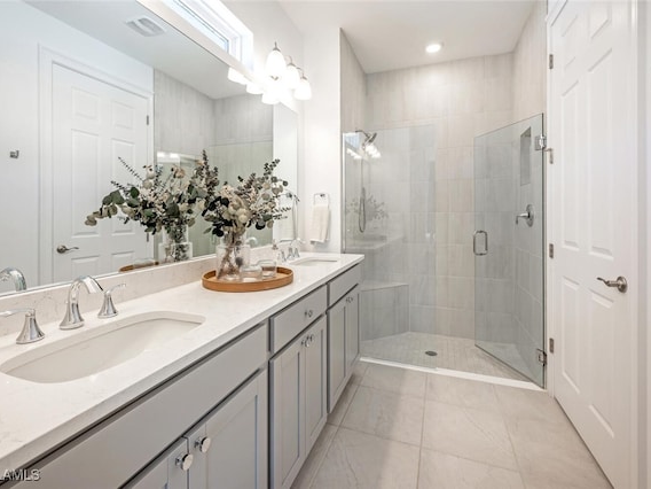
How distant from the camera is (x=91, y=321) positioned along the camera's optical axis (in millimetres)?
953

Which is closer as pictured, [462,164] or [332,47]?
[332,47]

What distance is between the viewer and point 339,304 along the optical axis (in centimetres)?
183

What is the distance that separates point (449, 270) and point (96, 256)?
2953mm

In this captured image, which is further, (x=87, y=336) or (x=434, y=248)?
(x=434, y=248)

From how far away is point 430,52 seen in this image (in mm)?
2949

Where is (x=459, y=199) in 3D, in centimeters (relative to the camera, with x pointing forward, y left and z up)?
(312, -135, 46)

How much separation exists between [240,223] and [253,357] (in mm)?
627

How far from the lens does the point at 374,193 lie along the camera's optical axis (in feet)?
9.66

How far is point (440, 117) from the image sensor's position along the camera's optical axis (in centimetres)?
318

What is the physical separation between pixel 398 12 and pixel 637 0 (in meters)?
1.65

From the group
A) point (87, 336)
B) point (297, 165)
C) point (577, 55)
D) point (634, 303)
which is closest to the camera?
point (87, 336)

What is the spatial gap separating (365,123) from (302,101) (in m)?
1.01

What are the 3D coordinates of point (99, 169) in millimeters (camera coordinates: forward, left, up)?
(1112, 806, 268)

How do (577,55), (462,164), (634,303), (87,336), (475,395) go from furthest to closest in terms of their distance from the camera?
(462,164)
(475,395)
(577,55)
(634,303)
(87,336)

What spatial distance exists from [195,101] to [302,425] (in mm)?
1613

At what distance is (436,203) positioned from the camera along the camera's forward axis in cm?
319

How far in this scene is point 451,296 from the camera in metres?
3.17

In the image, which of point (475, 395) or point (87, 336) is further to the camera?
point (475, 395)

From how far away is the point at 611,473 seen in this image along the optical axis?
4.44 ft

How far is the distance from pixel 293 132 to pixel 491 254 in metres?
2.04

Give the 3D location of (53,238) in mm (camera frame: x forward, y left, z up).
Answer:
(989, 860, 20)

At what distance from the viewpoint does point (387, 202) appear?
2956mm
